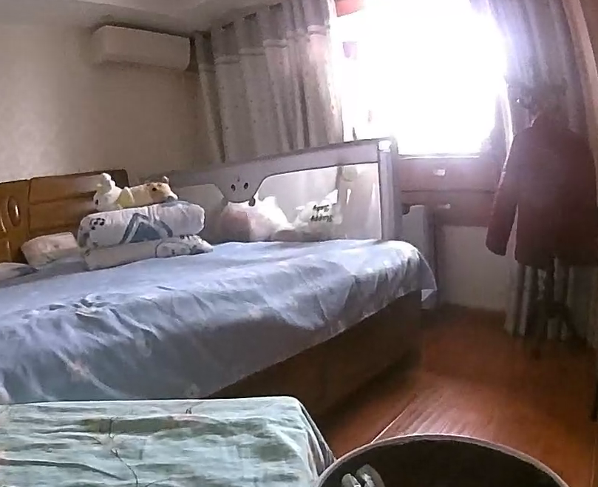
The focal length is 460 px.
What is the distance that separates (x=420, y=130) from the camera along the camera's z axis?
2745 mm

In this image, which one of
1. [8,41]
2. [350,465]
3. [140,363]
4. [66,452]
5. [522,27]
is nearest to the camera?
[350,465]

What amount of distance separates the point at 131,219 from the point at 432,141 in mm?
1822

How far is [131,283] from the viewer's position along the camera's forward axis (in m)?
1.12

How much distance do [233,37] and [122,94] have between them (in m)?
0.95

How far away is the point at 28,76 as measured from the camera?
2528mm

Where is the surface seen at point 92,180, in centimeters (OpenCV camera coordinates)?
(-135.1, -48.1, 284.7)

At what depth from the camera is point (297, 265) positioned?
1290 millimetres

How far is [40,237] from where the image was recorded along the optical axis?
243.7 cm

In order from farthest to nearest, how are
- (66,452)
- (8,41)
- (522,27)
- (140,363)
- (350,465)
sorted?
(8,41) → (522,27) → (140,363) → (66,452) → (350,465)

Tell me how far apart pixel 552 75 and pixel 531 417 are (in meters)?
1.66

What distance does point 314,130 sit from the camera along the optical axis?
9.666 feet

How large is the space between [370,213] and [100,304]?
1.44 meters

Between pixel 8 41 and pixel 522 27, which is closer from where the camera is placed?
pixel 522 27

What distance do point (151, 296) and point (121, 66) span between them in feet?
9.37

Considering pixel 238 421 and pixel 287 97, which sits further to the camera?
pixel 287 97

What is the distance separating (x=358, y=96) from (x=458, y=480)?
114.72 inches

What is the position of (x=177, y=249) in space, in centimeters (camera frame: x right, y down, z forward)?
(-53.1, 2.0, 197.3)

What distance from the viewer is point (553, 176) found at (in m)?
1.80

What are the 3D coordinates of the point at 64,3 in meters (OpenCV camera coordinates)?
(-1.394, -1.699, 2.435)

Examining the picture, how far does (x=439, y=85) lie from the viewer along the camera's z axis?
8.606 ft

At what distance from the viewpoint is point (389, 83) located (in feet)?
9.27

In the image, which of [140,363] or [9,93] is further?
[9,93]
